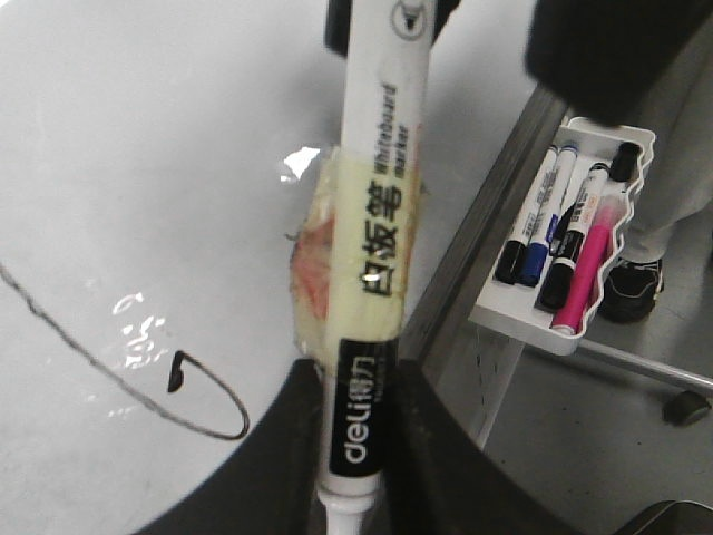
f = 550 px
Determine whether the point at 604,187 is positioned farther from the camera than the point at 382,343. True or false? Answer: true
For my depth test, please say which of the point at 564,109 and the point at 312,173 is the farther object. Answer: That's the point at 564,109.
Is it the point at 527,448 or the point at 409,448 that's closer to the camera? Answer: The point at 409,448 is nearer the lens.
So how far is the point at 382,343 from the point at 564,109? Answer in inches. Answer: approx 9.1 inches
How long would a straight line from the point at 357,499 to the point at 312,173 be? Answer in inches. Answer: Around 4.6 inches, point to point.
